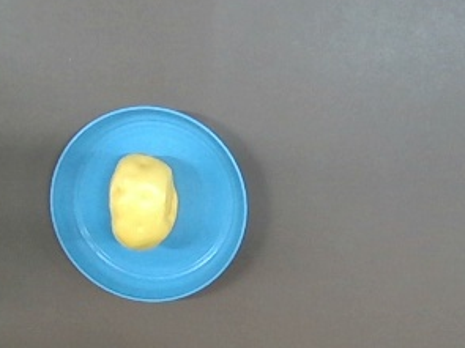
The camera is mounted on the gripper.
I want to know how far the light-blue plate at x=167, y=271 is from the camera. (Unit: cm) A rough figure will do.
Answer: 63 cm
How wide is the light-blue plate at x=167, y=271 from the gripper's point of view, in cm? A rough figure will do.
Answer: 20 cm
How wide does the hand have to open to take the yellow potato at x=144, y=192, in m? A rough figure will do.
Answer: 0.06 m
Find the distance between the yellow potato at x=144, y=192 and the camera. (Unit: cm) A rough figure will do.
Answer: 56 cm
